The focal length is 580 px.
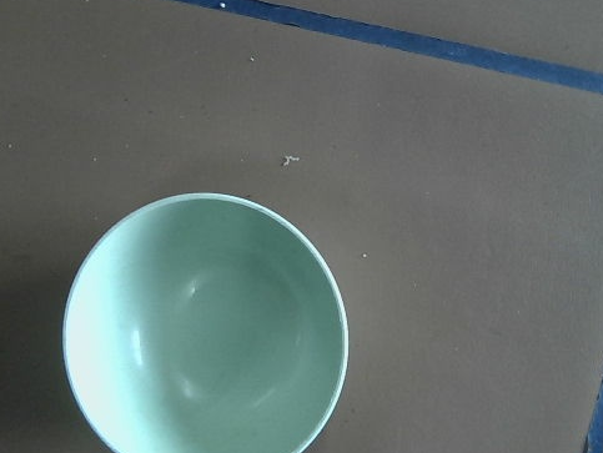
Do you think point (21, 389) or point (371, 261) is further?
point (21, 389)

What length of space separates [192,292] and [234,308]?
24 mm

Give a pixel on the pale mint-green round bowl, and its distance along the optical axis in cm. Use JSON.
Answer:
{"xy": [206, 340], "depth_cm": 31.0}

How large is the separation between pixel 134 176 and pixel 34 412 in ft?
0.486

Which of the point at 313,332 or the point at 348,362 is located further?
the point at 348,362

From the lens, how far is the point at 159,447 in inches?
10.92

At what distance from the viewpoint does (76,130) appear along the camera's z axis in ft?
1.107

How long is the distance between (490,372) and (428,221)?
8.5 cm

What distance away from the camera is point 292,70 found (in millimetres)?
321

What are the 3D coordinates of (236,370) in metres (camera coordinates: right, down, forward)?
(-0.035, 0.077, 0.306)

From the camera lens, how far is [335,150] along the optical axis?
0.316 m

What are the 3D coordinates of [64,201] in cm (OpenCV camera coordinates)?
(-13.7, -1.4, 33.6)

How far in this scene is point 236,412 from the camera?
0.300 m

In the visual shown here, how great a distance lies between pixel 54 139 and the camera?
1.112 feet

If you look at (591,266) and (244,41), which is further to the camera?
(244,41)

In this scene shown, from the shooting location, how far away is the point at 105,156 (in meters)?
0.334

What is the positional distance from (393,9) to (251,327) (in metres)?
0.187

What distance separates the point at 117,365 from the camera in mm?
294
